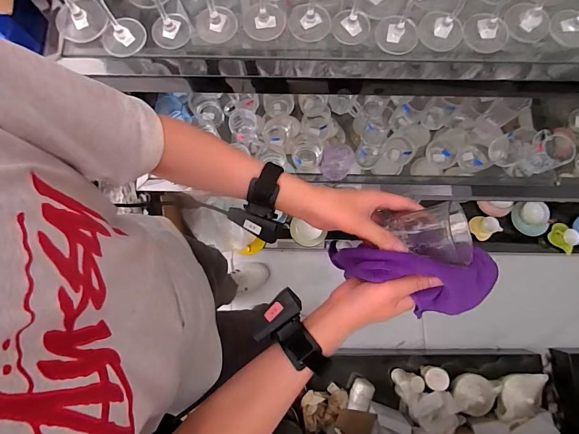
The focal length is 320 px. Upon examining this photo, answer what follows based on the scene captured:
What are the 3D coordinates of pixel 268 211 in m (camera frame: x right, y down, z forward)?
(-0.027, -0.007, 0.409)

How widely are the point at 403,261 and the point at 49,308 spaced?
310 millimetres

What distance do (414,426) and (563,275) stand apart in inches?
32.90

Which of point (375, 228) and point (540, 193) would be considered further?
point (540, 193)

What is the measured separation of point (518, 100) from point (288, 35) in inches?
21.69

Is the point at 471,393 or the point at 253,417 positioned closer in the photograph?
the point at 253,417

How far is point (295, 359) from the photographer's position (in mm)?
359

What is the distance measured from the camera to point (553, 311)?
1296 millimetres

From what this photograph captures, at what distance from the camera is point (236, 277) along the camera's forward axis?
1284 millimetres

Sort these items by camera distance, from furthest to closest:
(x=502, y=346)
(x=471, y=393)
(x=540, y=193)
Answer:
(x=502, y=346) → (x=471, y=393) → (x=540, y=193)

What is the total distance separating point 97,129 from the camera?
0.978 ft

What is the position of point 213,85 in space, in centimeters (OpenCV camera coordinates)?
(-12.6, -21.9, 53.9)

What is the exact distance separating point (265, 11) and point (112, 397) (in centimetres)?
54.2

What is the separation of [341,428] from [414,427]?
0.828 feet

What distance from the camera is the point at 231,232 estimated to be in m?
1.143

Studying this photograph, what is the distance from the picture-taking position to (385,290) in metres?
0.355

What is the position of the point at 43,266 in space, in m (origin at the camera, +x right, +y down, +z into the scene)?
(-0.167, 0.033, 0.219)

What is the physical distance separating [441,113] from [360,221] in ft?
2.176

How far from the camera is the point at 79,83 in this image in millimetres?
295

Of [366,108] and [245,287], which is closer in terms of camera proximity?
[366,108]

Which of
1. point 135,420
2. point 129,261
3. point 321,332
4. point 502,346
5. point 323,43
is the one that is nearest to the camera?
point 135,420

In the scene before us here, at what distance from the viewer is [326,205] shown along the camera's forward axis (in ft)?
1.230

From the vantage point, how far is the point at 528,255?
1.365m
